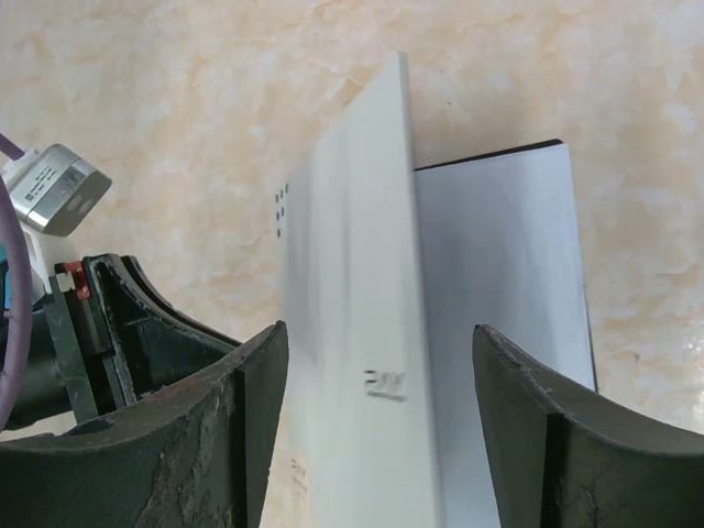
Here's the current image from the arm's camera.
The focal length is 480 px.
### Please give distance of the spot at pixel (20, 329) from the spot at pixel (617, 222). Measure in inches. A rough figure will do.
Straight line: 14 in.

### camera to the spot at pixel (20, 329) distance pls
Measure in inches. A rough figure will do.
Its depth is about 9 in.

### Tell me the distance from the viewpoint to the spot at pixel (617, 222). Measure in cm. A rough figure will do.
32 cm, roughly.

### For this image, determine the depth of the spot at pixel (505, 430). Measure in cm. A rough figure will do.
Maybe 11 cm.

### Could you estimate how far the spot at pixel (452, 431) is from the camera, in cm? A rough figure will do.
35 cm.

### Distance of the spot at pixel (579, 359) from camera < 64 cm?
Yep

